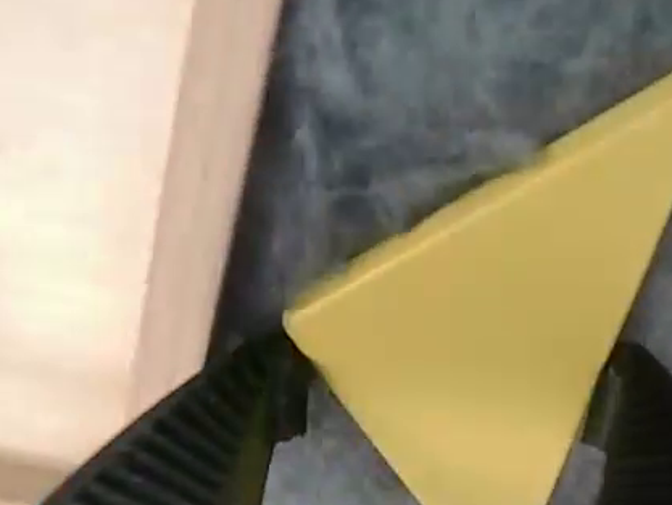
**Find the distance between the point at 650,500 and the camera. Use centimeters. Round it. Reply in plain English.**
The estimated depth of the point at 650,500 from the camera is 9 centimeters.

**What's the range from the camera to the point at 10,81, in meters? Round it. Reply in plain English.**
The depth of the point at 10,81 is 0.10 meters.

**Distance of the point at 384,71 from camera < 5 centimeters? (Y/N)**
N

